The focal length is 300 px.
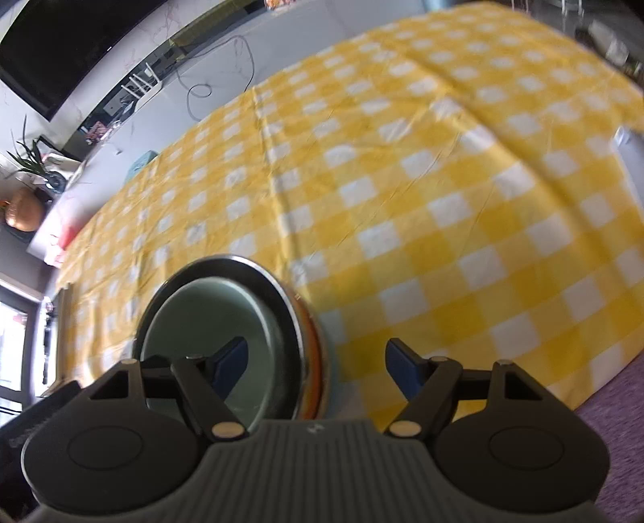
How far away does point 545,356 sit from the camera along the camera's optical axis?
151mm

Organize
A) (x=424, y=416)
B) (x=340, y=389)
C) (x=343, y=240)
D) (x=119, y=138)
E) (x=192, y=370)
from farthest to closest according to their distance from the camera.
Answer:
1. (x=119, y=138)
2. (x=343, y=240)
3. (x=340, y=389)
4. (x=192, y=370)
5. (x=424, y=416)

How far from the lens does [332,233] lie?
0.259 metres

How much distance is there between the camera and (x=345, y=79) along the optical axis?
0.356 metres

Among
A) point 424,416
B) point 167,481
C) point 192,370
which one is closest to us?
point 167,481

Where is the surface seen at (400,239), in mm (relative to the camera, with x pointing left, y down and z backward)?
(-65, -25, -231)

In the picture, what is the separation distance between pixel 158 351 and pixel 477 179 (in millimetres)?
268

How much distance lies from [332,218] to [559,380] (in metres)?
0.226

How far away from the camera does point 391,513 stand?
0.034 metres

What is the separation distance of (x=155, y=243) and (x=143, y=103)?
136.7cm

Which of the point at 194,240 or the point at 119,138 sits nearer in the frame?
the point at 194,240

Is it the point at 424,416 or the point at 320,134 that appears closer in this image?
the point at 424,416

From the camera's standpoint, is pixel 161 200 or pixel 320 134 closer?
pixel 320 134

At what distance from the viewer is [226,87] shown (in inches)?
49.86

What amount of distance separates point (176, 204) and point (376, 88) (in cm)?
31.3

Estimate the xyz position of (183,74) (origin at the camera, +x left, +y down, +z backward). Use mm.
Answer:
(655, -962, -1131)

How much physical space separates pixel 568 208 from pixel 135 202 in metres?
0.609

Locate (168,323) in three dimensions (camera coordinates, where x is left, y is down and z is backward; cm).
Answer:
(8.3, 2.9, -15.2)

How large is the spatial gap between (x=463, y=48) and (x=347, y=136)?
0.242 meters

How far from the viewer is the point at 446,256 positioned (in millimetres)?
210

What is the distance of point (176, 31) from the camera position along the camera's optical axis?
42.74 inches

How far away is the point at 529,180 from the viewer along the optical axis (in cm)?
19.9

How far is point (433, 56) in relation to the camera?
312 millimetres
